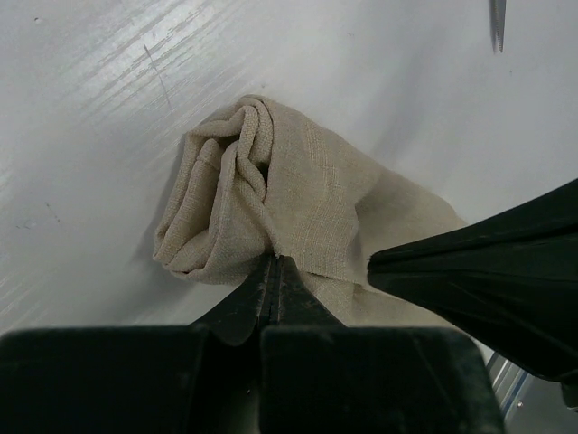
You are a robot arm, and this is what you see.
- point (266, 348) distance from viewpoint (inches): 1.3
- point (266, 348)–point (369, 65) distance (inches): 7.7
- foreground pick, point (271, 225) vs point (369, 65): point (271, 225)
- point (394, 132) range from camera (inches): 8.6
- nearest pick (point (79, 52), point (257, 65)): point (79, 52)
